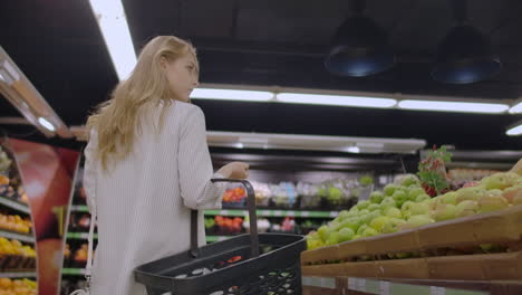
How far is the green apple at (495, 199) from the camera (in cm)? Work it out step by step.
Edges: (477, 203), (508, 203)
Real size ≈ 8.2 cm
Apparent size = 508 - 477 = 31 px
Focal length ≈ 460 px
Distance from the camera = focal length × real size / apparent size = 460 × 8.2 / 31 = 121.7 cm
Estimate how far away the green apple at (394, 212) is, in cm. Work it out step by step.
Edges: (385, 212), (402, 215)
Real size ≈ 8.0 cm
Apparent size = √((402 - 385)² + (215 - 212)²) = 17 px
Distance from the camera = focal length × real size / apparent size = 460 × 8.0 / 17 = 216.5 cm
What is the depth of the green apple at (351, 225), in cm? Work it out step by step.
Edges: (342, 222), (359, 227)
Real size ≈ 8.8 cm
Apparent size = √((359 - 342)² + (227 - 222)²) = 18 px
Distance from the camera = focal length × real size / apparent size = 460 × 8.8 / 18 = 224.9 cm
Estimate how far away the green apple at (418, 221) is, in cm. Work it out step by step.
Edges: (406, 225), (433, 219)
Real size ≈ 9.9 cm
Apparent size = √((433 - 406)² + (225 - 219)²) = 28 px
Distance from the camera = focal length × real size / apparent size = 460 × 9.9 / 28 = 162.6 cm
